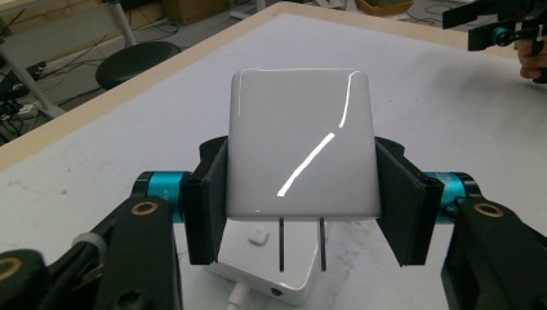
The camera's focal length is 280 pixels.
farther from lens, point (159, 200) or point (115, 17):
point (115, 17)
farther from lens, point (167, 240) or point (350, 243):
point (350, 243)
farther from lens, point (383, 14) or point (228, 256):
point (383, 14)
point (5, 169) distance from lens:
317 mm
